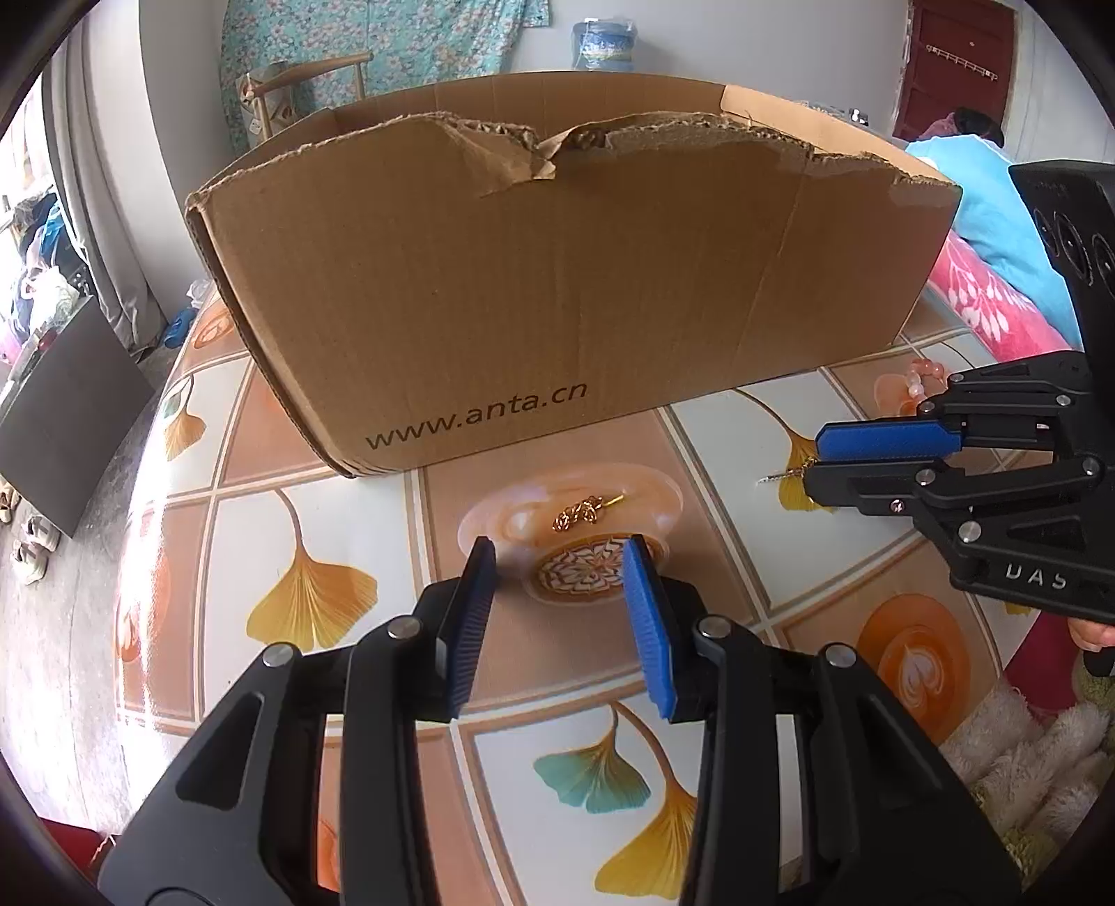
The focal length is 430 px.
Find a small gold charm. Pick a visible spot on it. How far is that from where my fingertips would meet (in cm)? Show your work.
Where the fingertips would meet: pixel (560, 555), depth ≈ 13.1 cm
Small gold charm: pixel (586, 511), depth ≈ 13.8 cm
Forward = object depth - fingertip depth = 13.8 - 13.1 = 0.7 cm
Right of the fingertips ≈ 0.9 cm
Down from the fingertips ≈ -1.3 cm
Distance = √(forward² + right² + down²) = √(0.7² + 0.9² + (-1.3)²) = 1.7 cm
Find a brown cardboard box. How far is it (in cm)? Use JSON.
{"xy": [435, 288], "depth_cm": 9.5}
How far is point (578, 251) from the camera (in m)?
0.099
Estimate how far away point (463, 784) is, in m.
0.085
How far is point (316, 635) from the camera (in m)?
0.109
